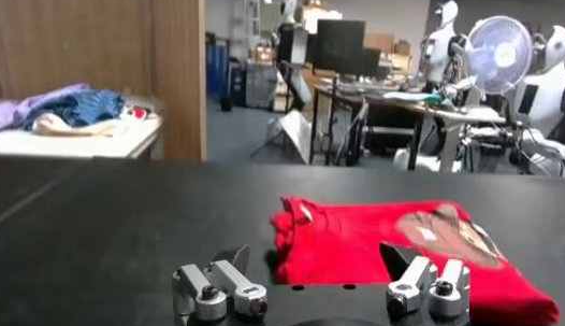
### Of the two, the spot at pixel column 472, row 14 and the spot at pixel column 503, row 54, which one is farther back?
spot at pixel column 472, row 14

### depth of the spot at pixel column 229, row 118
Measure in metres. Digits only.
5.29

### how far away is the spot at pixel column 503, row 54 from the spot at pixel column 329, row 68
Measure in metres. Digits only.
1.04

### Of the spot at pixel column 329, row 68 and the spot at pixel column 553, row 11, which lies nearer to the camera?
spot at pixel column 329, row 68

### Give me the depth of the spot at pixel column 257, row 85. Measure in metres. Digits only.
6.32

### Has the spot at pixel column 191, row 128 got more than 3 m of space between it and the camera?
No.

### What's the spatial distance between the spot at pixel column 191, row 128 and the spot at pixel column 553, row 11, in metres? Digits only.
7.97

